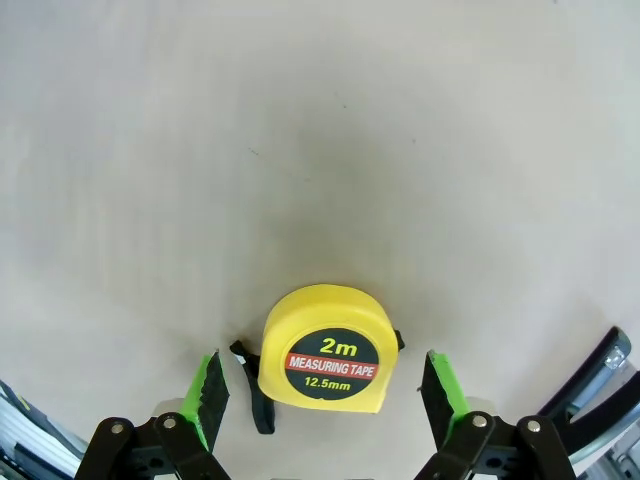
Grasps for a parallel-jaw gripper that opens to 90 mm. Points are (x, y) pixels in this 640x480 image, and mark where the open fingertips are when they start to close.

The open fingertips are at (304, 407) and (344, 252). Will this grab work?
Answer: Yes

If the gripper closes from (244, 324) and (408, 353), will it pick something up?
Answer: Yes

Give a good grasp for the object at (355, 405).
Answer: [[239, 330], [416, 350]]

